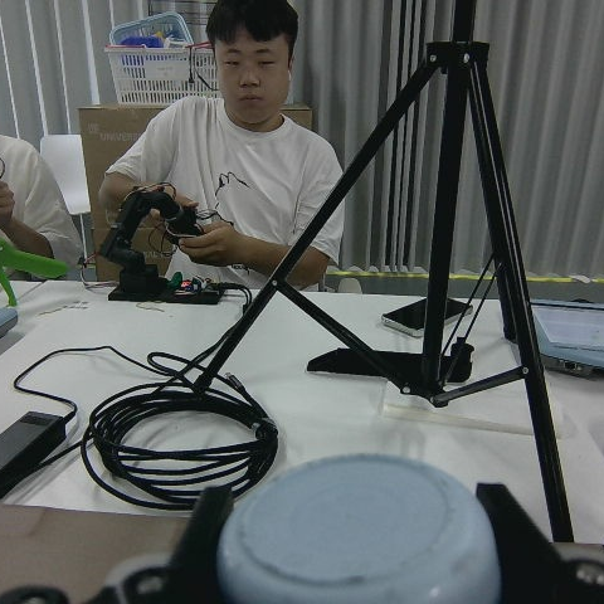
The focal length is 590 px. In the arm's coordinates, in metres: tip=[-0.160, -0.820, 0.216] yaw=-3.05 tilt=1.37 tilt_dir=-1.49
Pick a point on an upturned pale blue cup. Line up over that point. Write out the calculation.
Upturned pale blue cup: at (356, 524)
Spot straight below the gripper: (352, 512)
Gap right in the picture ≈ -0.003 m
Gap up in the picture ≈ -0.033 m
Picture right, in the arm's axes = (cos(yaw), sin(yaw)) = (cos(-3.05), sin(-3.05)) = (-0.996, -0.091)
Picture up, in the arm's axes = (-sin(yaw), cos(yaw)) = (0.091, -0.996)
Move = gap right * picture right + gap up * picture up = -0.003 * (-0.996, -0.091) + (-0.033) * (0.091, -0.996) = (0.000, 0.033) m
Goal = tip + move = (-0.160, -0.820) + (0.000, 0.033) = (-0.160, -0.787) m
Distance to move = sqrt(0.000^2 + 0.033^2) = 0.033 m
Already lined up (within 0.02 m)? 0.033 >= 0.02, so no
